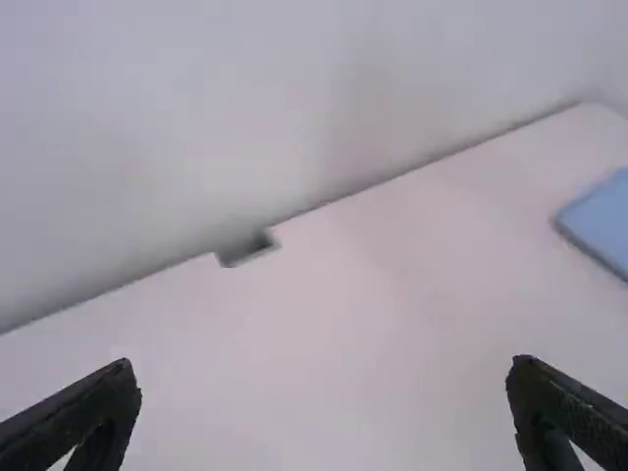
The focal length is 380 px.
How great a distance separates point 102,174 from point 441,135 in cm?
44.8

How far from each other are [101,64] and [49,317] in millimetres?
225

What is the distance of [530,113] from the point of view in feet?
2.236

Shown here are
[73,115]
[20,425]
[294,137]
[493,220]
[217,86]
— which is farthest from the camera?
[493,220]

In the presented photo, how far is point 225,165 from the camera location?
0.374m

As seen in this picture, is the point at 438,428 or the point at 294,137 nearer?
the point at 438,428

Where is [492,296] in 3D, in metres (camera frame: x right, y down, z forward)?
(0.182, 0.062, 0.410)

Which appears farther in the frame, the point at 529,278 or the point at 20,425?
the point at 529,278

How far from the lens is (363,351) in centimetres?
35.1

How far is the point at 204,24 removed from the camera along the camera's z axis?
0.278 m

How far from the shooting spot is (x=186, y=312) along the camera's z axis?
35.7 centimetres

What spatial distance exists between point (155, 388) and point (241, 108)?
24.9cm

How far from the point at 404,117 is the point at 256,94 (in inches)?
8.65

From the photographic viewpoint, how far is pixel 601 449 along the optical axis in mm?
64

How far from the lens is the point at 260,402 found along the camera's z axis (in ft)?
1.017

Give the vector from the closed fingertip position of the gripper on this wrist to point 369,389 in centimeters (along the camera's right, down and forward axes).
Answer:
(4.0, 9.4, 23.3)

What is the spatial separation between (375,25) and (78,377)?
1.337 feet

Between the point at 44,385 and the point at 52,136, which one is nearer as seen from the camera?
the point at 52,136

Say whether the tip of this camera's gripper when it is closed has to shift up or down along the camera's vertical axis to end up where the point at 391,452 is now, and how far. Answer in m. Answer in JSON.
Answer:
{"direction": "down", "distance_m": 0.132}

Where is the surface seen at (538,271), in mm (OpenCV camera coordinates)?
(251, 37, 443)

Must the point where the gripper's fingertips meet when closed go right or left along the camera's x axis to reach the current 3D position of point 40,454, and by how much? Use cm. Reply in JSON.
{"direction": "left", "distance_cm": 4.7}

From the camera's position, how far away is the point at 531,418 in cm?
8.5

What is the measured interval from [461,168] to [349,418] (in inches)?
15.83

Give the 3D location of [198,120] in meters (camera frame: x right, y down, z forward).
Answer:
(-0.106, -0.102, 0.326)

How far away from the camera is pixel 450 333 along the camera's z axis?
0.374 metres

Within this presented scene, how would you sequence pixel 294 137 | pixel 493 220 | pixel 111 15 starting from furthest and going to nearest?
pixel 493 220
pixel 294 137
pixel 111 15

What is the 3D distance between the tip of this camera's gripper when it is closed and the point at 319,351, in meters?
0.260
